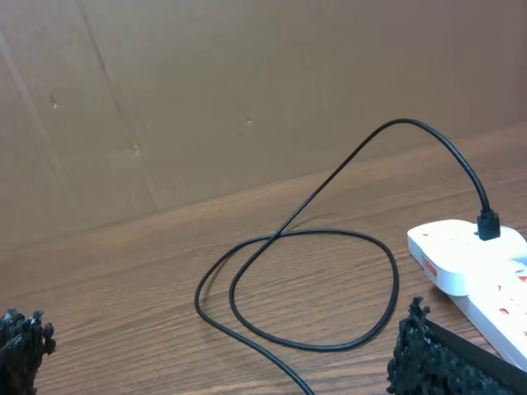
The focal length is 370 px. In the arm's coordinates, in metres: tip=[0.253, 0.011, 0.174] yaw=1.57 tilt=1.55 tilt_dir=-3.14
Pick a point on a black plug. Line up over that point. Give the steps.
Black plug: at (487, 222)
Spot straight below the gripper: below the picture
Gap right in the picture ≈ 0.195 m
Gap up in the picture ≈ 0.205 m
Picture right, in the arm's axes = (cos(yaw), sin(yaw)) = (cos(1.57), sin(1.57)) = (0.001, 1.000)
Picture up, in the arm's axes = (-sin(yaw), cos(yaw)) = (-1.000, 0.001)
Move = gap right × picture right + gap up × picture up = 0.195 × (0.001, 1.000) + 0.205 × (-1.000, 0.001) = (-0.205, 0.195) m
New position = tip + move = (0.253, 0.011) + (-0.205, 0.195) = (0.048, 0.206) m
Distance to move = √((-0.205)² + 0.195²) = 0.283 m
Lined up already (within 0.02 m)? 0.283 ≥ 0.02, so no
